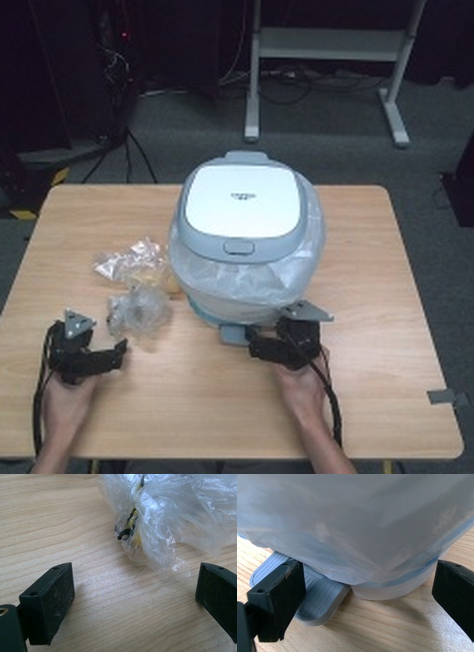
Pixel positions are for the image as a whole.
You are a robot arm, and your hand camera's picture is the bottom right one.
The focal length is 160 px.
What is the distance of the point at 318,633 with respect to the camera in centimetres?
11.2

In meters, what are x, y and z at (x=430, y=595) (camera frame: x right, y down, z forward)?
(0.055, 0.024, 0.117)

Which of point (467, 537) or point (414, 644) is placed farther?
point (467, 537)

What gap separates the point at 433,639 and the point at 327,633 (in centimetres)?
6.9

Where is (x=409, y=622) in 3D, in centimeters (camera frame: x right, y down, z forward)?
(3.7, 4.0, 10.8)

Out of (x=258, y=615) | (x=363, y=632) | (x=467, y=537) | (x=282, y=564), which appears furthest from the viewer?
(x=467, y=537)

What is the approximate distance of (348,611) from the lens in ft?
0.388

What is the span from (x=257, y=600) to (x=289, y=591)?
0.052 feet

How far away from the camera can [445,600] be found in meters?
0.082

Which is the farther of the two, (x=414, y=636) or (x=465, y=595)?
(x=414, y=636)

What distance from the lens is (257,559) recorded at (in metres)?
0.163

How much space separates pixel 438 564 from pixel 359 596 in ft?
0.183

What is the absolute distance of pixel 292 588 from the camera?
0.078 meters

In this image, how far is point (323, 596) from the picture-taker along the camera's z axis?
0.296 feet

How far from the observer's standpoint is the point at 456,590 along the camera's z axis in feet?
0.244

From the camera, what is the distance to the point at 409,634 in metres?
0.104

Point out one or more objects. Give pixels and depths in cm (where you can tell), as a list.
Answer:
- liner (355, 521)
- ribbed pedal (318, 596): 9.1 cm
